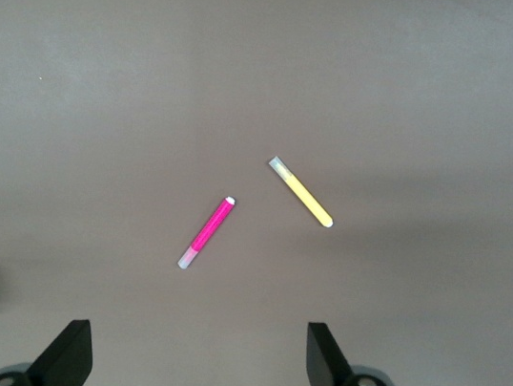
If a robot misplaced the magenta pen near <221, 212> onto the yellow pen near <306, 198>'s location, which direction in the image fixes it, right or left? Format: JSON
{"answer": "left"}
If this photo were printed on thin paper and viewed through the back against a light, would the yellow pen near <306, 198> appear to the left or right of the magenta pen near <221, 212>? Format: JSON
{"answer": "left"}
